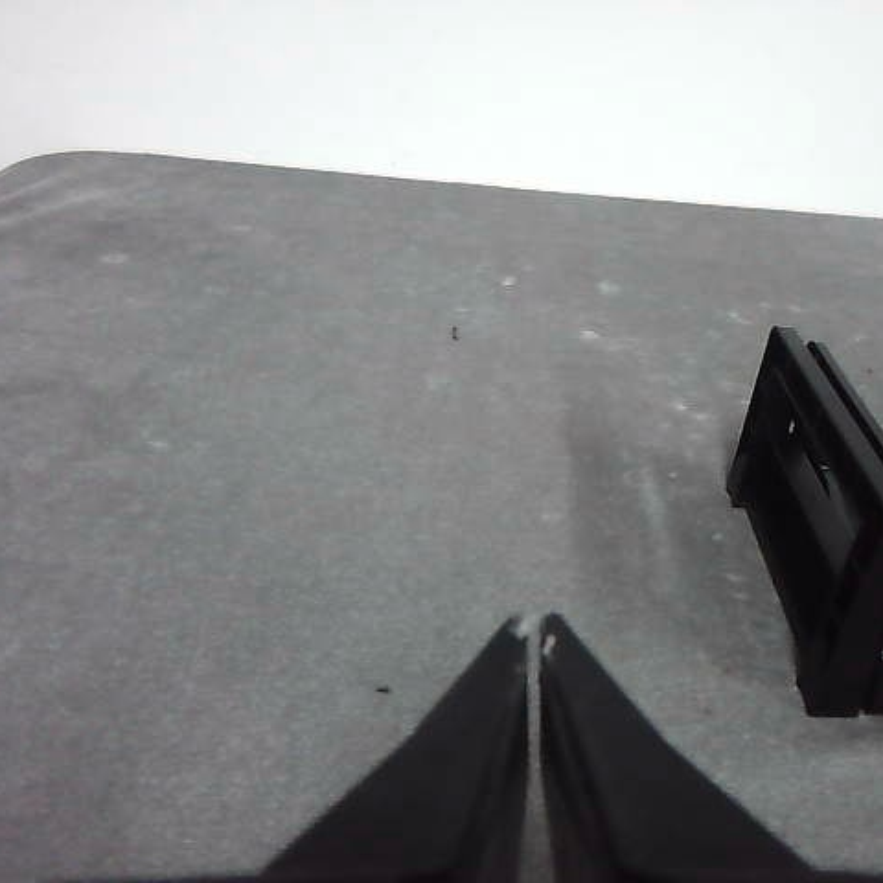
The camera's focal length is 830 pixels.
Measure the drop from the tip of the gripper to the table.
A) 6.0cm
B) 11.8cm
B)
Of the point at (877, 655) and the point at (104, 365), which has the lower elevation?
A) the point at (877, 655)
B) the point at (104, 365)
B)
